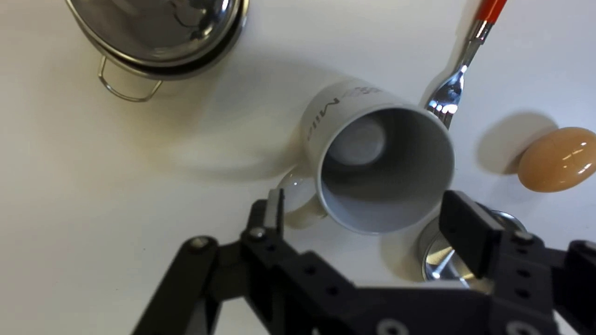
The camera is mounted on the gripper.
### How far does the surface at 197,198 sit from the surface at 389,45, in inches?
Best guess: 8.0 in.

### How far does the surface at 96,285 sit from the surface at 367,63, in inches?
Best guess: 12.5 in.

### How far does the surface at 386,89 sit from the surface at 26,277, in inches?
Best guess: 14.4 in.

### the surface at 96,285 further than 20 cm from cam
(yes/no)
Yes.

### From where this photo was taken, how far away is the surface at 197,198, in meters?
The surface at 197,198 sits about 0.299 m away.

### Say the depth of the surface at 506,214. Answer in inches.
The surface at 506,214 sits about 11.8 in away.

